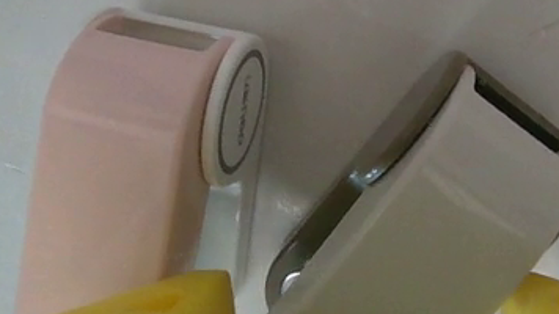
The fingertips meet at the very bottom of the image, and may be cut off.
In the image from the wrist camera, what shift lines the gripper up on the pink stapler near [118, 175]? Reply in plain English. The offset is 3.5 cm left and 2.1 cm up.
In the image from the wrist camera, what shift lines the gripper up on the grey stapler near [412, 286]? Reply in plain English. The offset is 0.6 cm right and 1.1 cm up.
